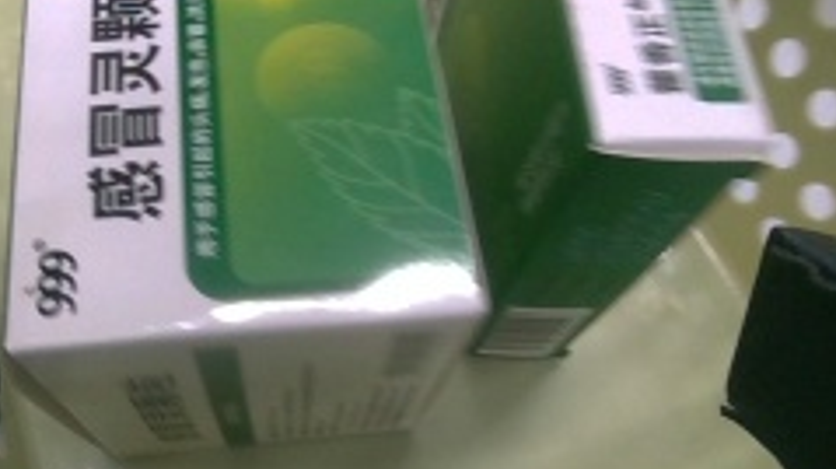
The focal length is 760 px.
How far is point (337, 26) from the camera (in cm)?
14.2
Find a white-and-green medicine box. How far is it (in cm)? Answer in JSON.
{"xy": [246, 176], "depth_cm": 13.0}
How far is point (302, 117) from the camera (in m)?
0.13
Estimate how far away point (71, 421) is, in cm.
17.4
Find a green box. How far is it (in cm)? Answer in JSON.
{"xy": [599, 92], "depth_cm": 11.7}
